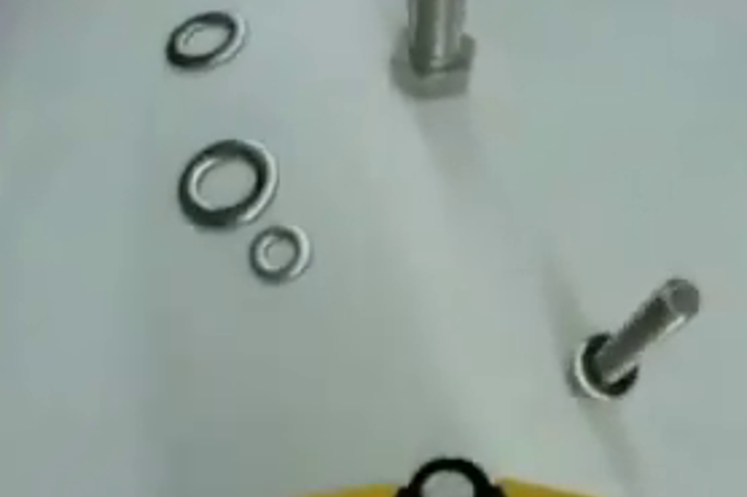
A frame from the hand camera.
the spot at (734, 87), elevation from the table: 0.000 metres
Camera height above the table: 0.158 metres
